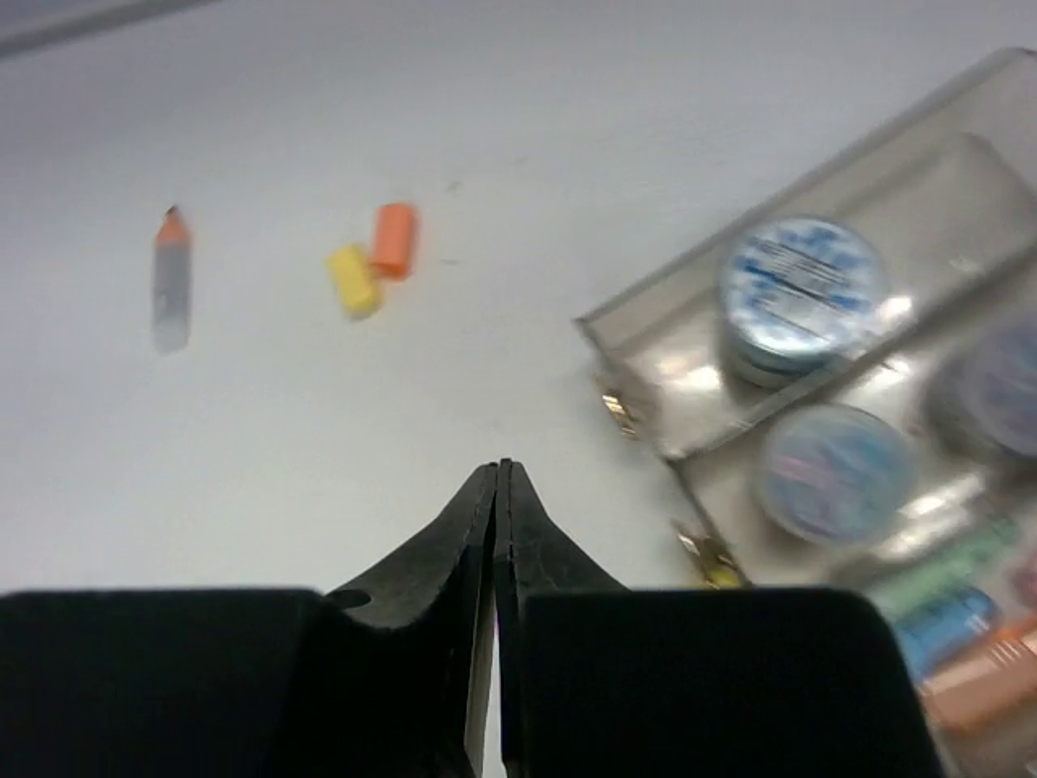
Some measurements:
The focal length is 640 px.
Input: Find the true width of the blue-white tub. Use a full sentence.
Output: Side to side, the width of the blue-white tub is about 6.3 cm.
